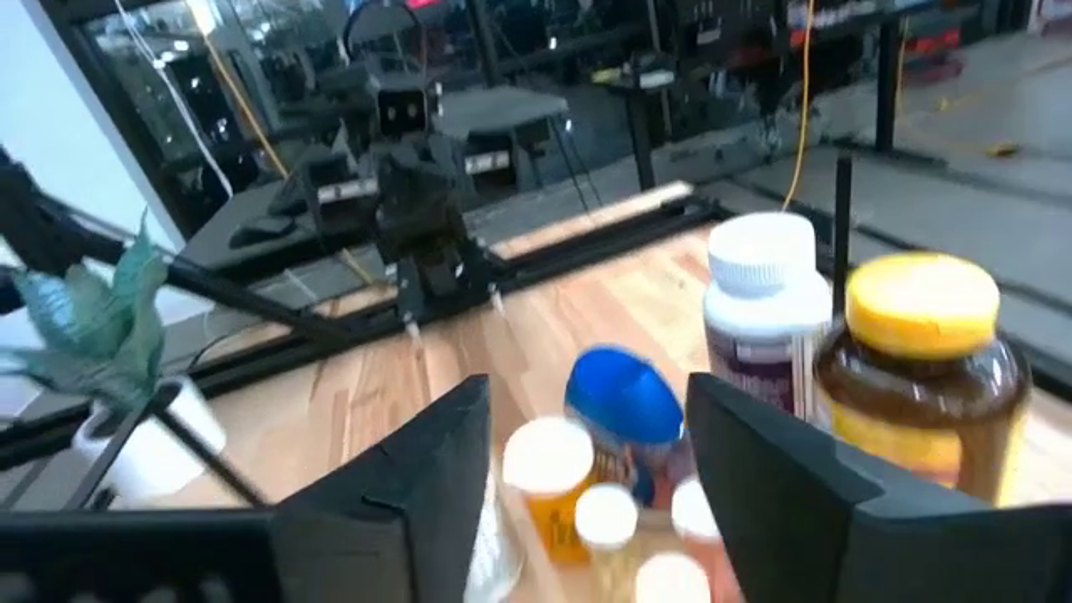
Input: How wide do my fingers need to spread to hold the white cap seen at <605, 516>?
Output: The white cap seen at <605, 516> is roughly 2.6 cm across.
